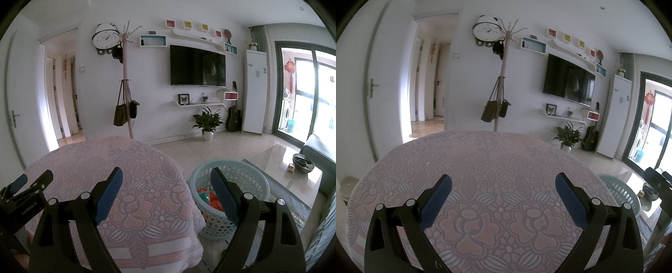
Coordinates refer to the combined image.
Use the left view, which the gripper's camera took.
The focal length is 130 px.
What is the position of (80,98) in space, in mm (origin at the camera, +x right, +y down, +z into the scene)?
(-1207, -525, 1432)

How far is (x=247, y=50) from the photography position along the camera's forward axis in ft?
5.598

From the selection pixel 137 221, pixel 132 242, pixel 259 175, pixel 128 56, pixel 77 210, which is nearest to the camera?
pixel 77 210

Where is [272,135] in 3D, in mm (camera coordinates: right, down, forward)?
(2316, -42, 2175)

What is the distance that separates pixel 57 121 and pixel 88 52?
216.6cm

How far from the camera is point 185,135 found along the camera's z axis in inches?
85.21

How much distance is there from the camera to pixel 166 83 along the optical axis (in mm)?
1754

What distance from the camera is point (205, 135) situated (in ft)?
6.732

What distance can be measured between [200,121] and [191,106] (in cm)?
26.9

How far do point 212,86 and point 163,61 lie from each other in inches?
37.30

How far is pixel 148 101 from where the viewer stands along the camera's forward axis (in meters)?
1.772

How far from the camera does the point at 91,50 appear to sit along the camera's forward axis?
48.49 inches

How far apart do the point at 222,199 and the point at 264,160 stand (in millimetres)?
1099

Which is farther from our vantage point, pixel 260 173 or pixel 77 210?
pixel 260 173

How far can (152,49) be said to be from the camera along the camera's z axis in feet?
4.903

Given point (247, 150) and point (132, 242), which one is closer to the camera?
point (132, 242)

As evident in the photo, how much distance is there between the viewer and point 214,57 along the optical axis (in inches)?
70.51
